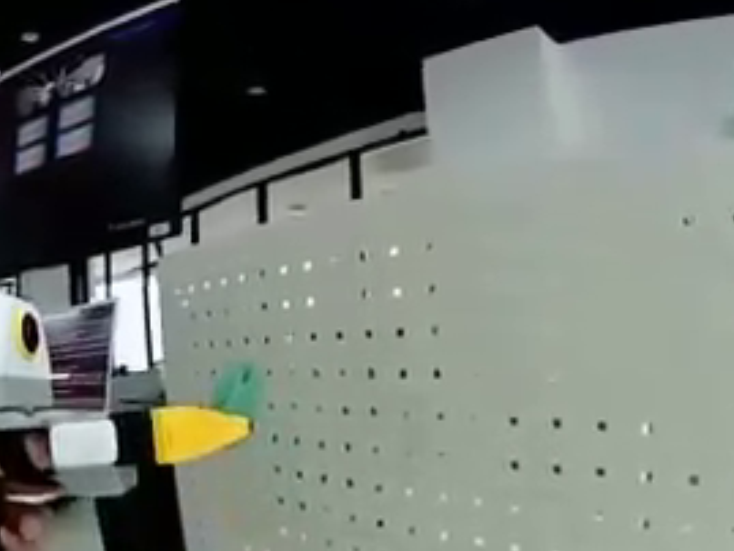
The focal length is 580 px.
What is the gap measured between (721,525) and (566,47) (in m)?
3.069

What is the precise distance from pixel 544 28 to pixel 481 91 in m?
0.500

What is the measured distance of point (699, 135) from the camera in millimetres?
2349

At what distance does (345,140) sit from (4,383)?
406.5 centimetres

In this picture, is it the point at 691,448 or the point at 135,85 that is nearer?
the point at 691,448

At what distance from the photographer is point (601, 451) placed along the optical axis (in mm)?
275

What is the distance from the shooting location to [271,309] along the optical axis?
440mm

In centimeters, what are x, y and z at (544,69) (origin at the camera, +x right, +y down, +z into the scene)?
(88.3, -108.8, 274.5)

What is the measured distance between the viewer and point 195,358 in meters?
0.508

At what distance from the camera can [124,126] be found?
0.707m

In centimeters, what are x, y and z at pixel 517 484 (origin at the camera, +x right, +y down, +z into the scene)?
(8.6, 11.7, 30.4)

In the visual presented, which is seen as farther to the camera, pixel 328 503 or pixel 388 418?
pixel 328 503

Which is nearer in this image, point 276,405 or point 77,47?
point 276,405

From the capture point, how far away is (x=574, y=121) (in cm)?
276.7

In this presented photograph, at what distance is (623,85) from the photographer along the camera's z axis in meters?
2.617

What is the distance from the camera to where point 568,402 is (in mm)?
289

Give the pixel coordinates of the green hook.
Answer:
(238, 391)

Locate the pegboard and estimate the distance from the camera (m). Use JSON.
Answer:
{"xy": [708, 456], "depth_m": 0.238}

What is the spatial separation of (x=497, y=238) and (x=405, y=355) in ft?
0.312
